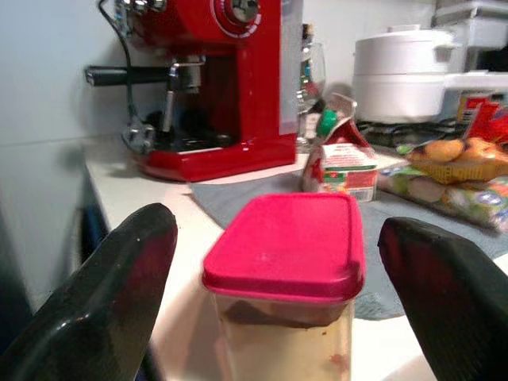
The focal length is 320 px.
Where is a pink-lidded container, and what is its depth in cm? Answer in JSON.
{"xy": [284, 270], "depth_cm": 12.5}
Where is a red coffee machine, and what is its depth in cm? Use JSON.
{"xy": [251, 55], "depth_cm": 45.4}
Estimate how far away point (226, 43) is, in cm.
43.4
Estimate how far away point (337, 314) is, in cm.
12.4
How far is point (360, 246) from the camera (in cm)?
14.0
